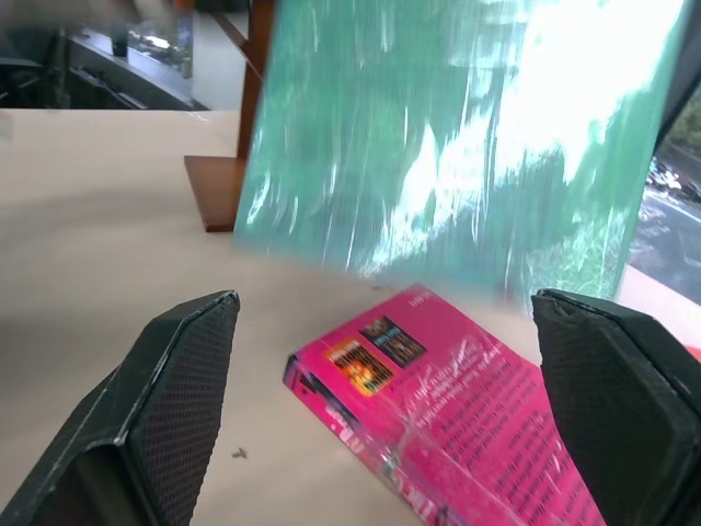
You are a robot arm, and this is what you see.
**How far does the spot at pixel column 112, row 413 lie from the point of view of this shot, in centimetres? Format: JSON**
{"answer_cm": 5.9}

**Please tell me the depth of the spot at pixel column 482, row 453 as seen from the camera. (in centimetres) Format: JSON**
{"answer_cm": 23.8}

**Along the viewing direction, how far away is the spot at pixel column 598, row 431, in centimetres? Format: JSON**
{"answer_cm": 7.3}

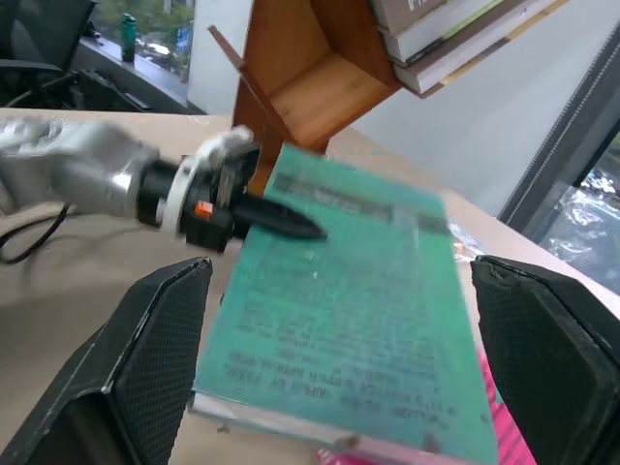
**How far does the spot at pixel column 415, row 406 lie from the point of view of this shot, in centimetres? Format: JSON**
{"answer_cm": 18.5}

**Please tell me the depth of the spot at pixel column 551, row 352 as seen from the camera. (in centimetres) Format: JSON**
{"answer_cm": 6.7}

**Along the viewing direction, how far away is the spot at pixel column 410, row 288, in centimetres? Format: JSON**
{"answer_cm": 25.5}

